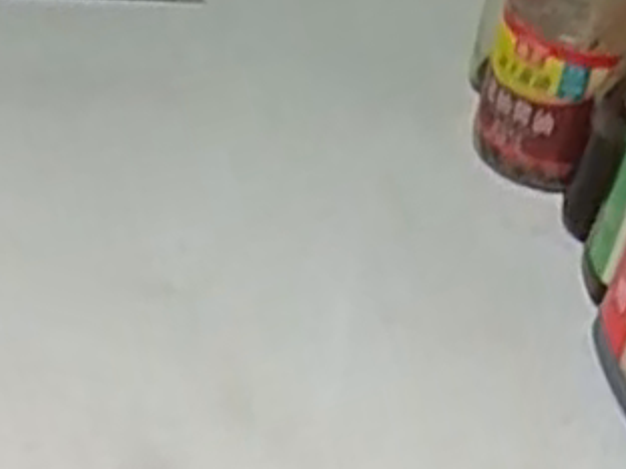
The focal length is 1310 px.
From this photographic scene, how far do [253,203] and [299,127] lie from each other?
0.393ft

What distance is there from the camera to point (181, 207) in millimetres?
939

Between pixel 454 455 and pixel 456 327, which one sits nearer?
pixel 454 455

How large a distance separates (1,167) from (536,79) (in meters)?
0.395

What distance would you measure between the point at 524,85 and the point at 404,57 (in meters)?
0.217

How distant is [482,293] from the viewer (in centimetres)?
90.9

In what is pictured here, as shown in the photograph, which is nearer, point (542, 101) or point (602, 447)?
point (602, 447)

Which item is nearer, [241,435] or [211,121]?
[241,435]

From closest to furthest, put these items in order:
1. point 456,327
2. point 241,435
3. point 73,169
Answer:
point 241,435 < point 456,327 < point 73,169

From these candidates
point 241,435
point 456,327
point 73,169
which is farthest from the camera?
point 73,169

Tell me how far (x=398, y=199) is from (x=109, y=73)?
27.9 cm

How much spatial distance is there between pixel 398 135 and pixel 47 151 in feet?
0.898

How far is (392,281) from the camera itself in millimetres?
903

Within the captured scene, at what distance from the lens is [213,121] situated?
1046 mm

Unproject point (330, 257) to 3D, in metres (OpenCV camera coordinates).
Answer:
(0.012, 0.016, 0.918)

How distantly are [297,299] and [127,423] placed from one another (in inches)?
6.79

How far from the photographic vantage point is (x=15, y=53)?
1091 mm

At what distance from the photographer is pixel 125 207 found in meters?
0.935

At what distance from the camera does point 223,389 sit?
0.772 meters

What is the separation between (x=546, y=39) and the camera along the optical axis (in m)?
0.946

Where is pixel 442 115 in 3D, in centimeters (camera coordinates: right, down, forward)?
(10.5, -9.6, 107.3)

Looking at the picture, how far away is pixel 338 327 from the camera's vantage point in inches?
33.17

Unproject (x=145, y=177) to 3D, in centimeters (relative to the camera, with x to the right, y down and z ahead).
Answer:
(-12.4, -4.2, 96.8)
